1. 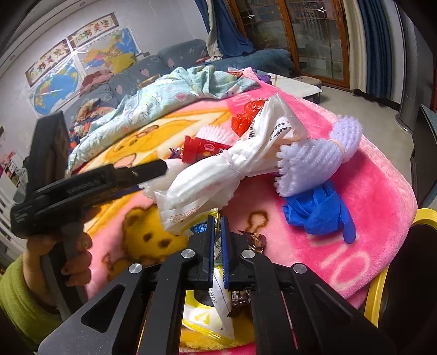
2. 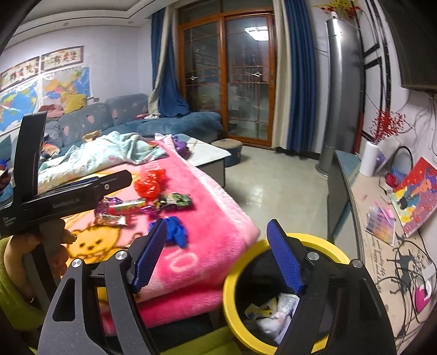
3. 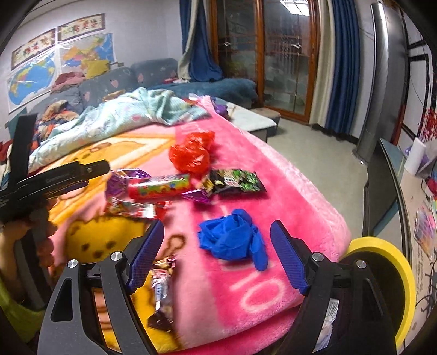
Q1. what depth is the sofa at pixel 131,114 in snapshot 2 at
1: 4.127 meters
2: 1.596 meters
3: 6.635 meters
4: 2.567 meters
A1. 4

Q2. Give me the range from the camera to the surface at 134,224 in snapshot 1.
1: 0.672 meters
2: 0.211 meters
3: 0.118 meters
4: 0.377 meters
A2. 2

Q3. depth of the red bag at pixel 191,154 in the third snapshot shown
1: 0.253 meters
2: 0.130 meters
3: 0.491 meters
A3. 1

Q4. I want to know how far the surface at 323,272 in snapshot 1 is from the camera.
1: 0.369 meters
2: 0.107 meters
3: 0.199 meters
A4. 2

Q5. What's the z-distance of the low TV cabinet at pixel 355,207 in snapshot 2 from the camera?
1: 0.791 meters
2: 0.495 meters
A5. 2

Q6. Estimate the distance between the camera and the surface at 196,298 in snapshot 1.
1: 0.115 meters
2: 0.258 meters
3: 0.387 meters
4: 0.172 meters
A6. 1

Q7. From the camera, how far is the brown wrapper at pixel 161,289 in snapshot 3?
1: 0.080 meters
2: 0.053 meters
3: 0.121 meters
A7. 3

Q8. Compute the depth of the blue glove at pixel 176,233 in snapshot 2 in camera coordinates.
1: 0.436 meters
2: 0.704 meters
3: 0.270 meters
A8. 3

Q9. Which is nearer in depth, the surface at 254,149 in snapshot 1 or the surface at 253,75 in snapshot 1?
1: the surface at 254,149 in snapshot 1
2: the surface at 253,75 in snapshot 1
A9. 1

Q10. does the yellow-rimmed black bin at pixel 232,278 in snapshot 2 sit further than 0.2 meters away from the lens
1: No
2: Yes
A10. 2

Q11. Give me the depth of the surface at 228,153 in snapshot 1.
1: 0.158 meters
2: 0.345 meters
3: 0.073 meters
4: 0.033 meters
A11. 1

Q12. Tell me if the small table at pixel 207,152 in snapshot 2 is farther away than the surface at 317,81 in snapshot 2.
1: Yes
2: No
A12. 2

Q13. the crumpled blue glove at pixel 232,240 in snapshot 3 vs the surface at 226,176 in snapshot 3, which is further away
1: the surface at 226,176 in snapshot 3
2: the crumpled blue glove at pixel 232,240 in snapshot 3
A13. 1

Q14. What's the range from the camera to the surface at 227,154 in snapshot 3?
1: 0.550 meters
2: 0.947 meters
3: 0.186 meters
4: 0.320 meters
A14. 4

